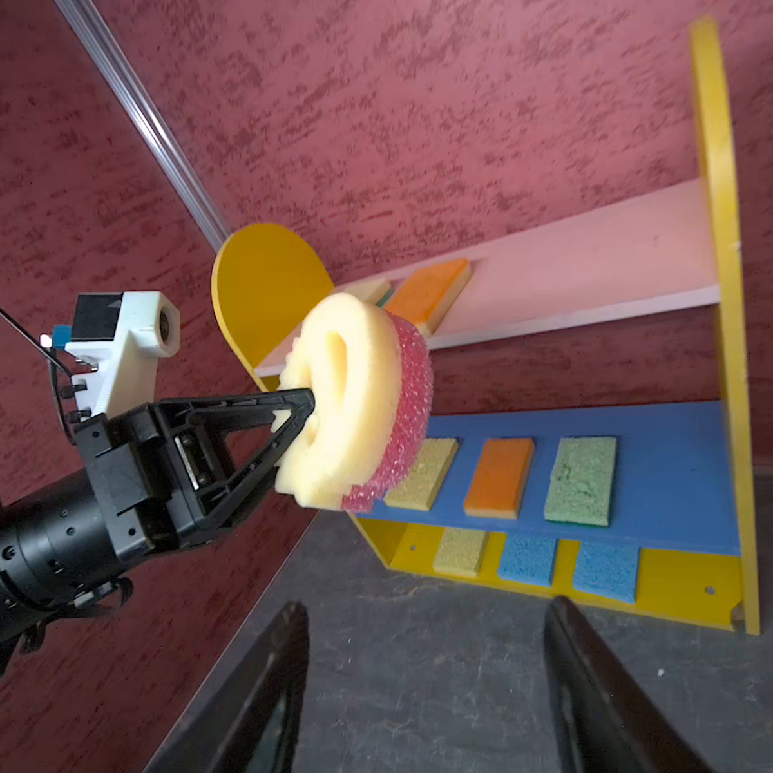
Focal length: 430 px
How much left-right adjustment before the fingers are lined up with the round yellow smiley sponge, in inches? -> 1.4 in to the left
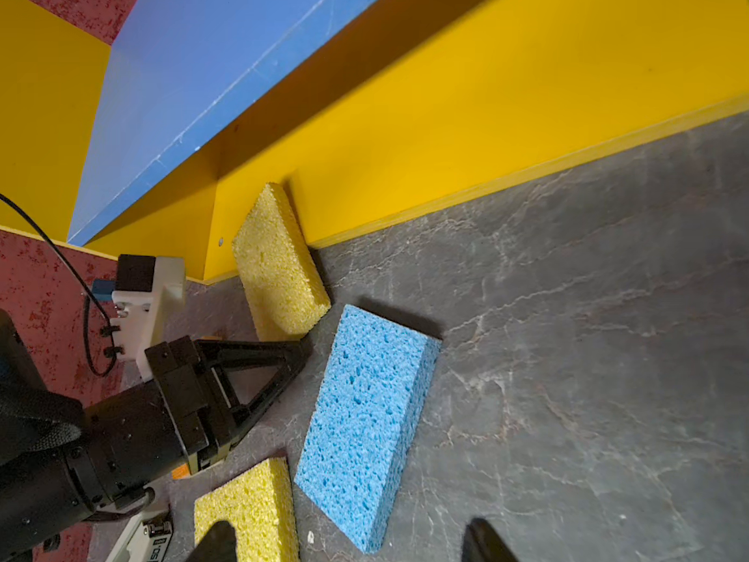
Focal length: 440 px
How much left-right adjustment before the fingers are lined up with the yellow sponge, in inches? -> 2.0 in to the left
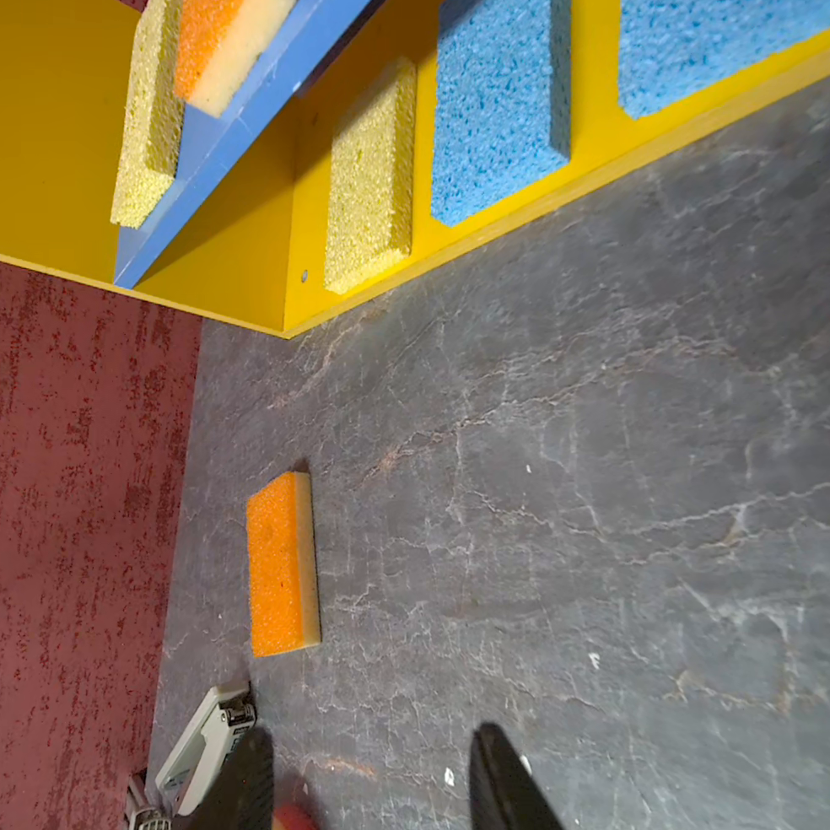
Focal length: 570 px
How much left-right adjustment before the fingers are lined up with the orange sponge, in inches? -> 2.3 in to the left
